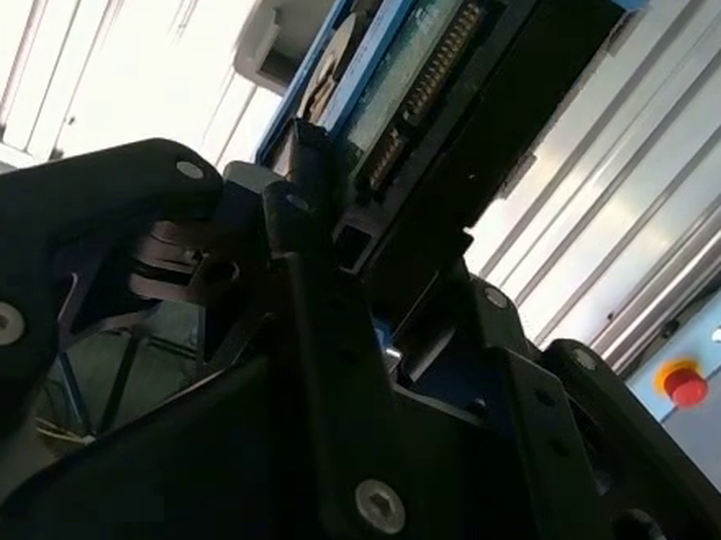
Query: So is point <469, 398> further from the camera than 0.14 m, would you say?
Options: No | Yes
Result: No
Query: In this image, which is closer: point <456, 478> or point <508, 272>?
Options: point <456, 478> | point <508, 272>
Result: point <456, 478>
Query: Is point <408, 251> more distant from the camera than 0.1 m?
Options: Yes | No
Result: Yes
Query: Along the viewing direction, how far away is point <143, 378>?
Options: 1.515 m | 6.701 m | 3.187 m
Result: 1.515 m
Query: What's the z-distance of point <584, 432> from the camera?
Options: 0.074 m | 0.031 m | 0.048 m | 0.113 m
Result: 0.113 m
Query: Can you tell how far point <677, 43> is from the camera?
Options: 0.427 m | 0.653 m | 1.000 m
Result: 0.427 m
